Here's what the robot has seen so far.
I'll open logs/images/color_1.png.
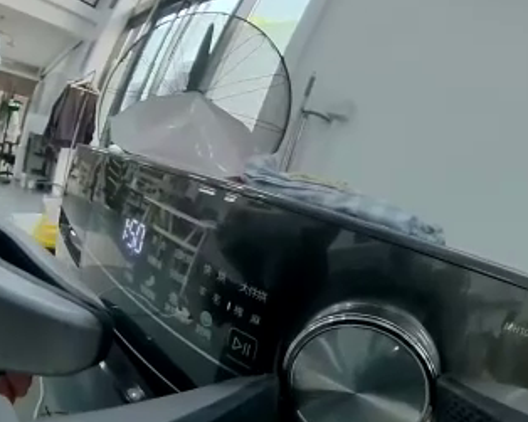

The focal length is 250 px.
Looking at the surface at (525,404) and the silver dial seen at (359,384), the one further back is the silver dial seen at (359,384).
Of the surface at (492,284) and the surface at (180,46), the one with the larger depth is the surface at (180,46).
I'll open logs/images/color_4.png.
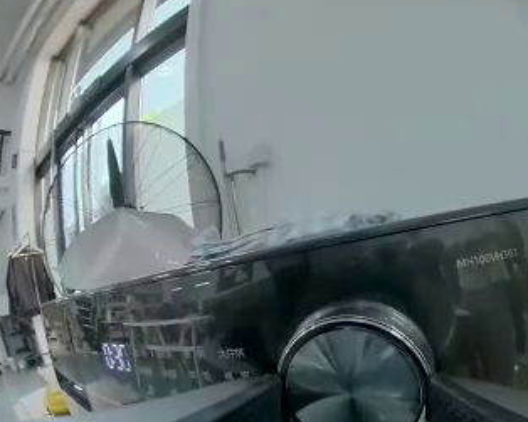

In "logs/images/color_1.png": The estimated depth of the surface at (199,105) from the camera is 0.317 metres.
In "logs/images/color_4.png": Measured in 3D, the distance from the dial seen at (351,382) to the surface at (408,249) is 0.058 metres.
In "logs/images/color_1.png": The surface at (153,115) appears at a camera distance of 0.316 metres.
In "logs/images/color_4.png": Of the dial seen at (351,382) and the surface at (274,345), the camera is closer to the dial seen at (351,382).
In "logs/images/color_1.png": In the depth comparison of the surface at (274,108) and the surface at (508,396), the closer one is the surface at (508,396).
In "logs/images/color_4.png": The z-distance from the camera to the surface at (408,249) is 0.092 metres.
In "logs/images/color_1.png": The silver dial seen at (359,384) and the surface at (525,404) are 0.056 metres apart.
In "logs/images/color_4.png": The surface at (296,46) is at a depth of 0.981 metres.
